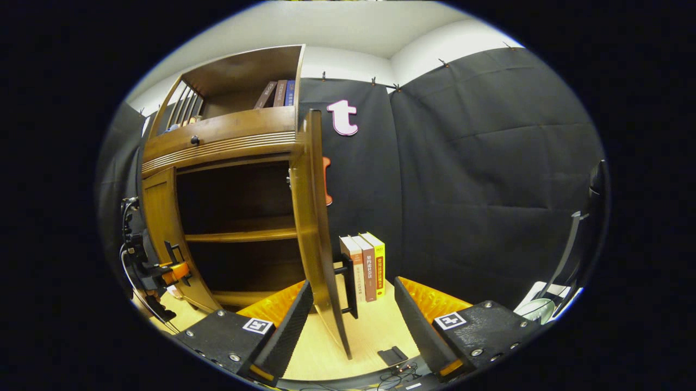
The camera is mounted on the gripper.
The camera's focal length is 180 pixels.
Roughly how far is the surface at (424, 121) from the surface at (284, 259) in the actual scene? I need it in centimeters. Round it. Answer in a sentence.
Measured in 3D, the distance from the surface at (424, 121) to the surface at (284, 259) is 121 cm.
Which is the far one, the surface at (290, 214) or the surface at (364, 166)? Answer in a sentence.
For the surface at (290, 214) versus the surface at (364, 166), the deeper object is the surface at (364, 166).
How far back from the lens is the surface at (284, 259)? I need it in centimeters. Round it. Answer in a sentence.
The distance between the lens and the surface at (284, 259) is 76 cm.
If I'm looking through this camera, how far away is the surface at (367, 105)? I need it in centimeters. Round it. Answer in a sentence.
The surface at (367, 105) sits 103 cm from the camera.
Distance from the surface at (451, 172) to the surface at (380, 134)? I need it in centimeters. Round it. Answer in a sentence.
A string stretched from the surface at (380, 134) to the surface at (451, 172) would measure 53 cm.
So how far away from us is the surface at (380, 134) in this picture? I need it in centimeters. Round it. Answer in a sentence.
From where the picture was taken, the surface at (380, 134) is about 106 cm away.
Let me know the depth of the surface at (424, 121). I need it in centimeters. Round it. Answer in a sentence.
Looking through the camera, the surface at (424, 121) is about 93 cm away.
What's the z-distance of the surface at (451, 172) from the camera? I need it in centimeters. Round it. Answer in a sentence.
The camera sees the surface at (451, 172) at a depth of 82 cm.
